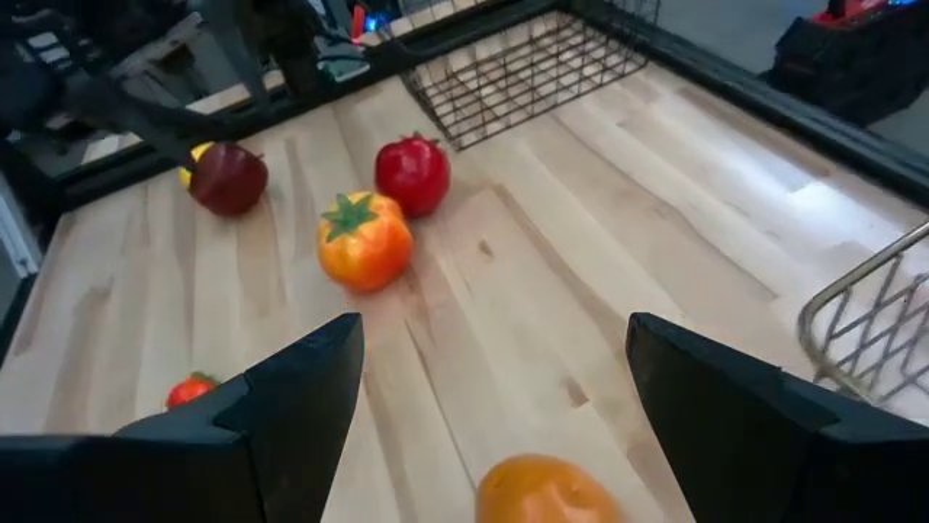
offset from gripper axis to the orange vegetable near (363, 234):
left: 85 millimetres, down: 52 millimetres
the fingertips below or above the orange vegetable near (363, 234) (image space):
below
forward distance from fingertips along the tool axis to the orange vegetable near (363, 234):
241 millimetres
